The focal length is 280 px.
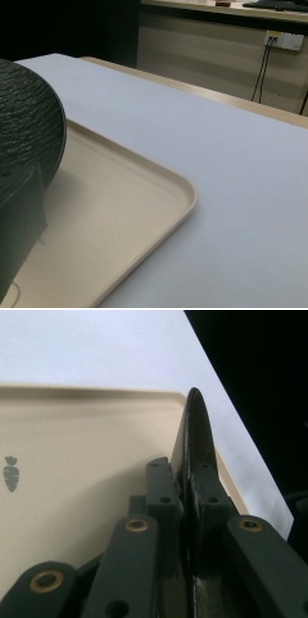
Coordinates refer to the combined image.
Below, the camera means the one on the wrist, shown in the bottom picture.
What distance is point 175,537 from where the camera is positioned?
81 millimetres

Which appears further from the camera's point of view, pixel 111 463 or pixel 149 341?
pixel 149 341

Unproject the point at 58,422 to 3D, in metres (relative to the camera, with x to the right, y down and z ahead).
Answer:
(-0.064, -0.028, 0.186)

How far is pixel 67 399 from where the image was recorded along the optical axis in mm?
198

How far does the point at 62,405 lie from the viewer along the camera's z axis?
0.636ft

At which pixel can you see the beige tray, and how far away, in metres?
(7, 535), 0.134 metres

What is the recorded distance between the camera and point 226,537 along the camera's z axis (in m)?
0.070

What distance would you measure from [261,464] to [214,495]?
1.567 feet

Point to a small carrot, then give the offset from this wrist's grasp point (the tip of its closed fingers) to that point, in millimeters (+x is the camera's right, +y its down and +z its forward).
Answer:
[10, 472], offset (-84, -3, 33)

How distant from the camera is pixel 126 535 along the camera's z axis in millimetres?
68

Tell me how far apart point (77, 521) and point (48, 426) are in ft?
0.209

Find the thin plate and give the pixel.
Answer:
(196, 438)

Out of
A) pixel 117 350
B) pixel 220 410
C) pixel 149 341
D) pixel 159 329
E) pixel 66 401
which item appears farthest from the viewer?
pixel 220 410

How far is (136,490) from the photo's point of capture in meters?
0.223

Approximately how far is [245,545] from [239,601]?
0.59 inches

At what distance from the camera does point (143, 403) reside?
281 mm

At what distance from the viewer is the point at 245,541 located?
0.211 feet

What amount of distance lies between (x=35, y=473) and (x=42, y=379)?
2.98 inches

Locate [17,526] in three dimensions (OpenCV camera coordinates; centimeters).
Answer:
(-6.9, 3.2, 14.0)

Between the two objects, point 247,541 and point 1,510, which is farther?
point 1,510
